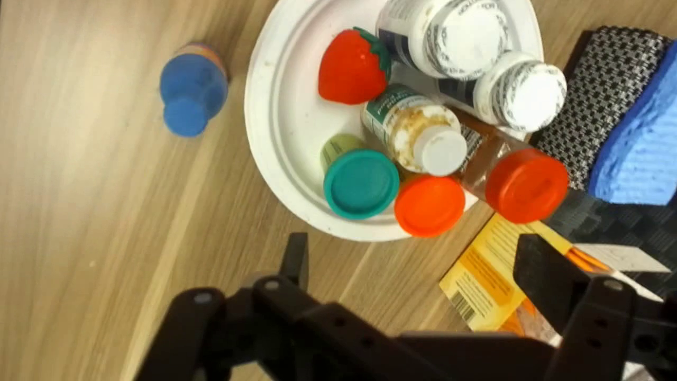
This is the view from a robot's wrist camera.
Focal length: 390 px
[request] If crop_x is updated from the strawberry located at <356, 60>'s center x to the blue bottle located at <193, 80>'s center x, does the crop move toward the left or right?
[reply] left
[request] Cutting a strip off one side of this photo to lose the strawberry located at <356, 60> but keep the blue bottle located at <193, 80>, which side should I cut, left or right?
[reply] right
